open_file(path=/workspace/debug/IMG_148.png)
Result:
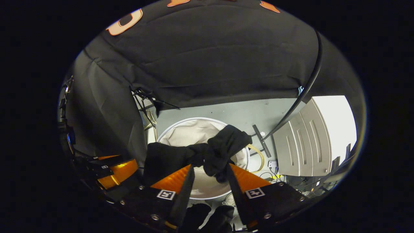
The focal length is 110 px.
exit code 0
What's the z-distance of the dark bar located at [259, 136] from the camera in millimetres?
823 mm.

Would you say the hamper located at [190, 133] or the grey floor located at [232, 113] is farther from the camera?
The grey floor.

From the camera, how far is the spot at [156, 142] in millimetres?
356 mm.

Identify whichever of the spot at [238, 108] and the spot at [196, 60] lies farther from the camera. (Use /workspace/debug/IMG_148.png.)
The spot at [238, 108].

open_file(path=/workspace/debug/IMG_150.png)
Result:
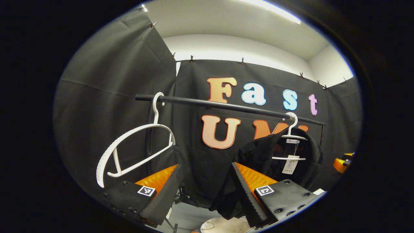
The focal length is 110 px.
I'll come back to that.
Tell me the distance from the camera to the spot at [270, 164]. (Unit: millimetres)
297 mm.

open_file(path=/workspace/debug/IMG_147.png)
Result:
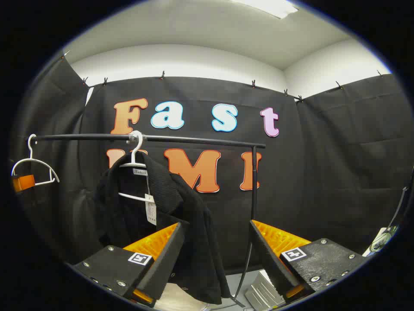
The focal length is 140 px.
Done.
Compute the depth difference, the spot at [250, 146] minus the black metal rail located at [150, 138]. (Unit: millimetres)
134 mm.

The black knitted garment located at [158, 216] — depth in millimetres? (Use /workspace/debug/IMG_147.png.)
240 mm.

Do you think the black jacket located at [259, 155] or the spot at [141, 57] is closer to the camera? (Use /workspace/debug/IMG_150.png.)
The black jacket located at [259, 155].

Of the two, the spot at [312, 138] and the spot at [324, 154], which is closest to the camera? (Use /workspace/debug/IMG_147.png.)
The spot at [324, 154].

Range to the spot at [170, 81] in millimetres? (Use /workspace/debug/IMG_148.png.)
752 mm.

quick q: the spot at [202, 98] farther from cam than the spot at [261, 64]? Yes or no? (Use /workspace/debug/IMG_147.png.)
No.

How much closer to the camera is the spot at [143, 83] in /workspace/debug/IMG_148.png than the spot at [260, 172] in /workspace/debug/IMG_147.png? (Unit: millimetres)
245 mm.

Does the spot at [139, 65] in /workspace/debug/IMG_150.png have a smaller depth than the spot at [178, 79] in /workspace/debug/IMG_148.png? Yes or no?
Yes.

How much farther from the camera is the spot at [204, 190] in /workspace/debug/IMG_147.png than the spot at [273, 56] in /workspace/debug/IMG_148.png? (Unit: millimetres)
395 mm.

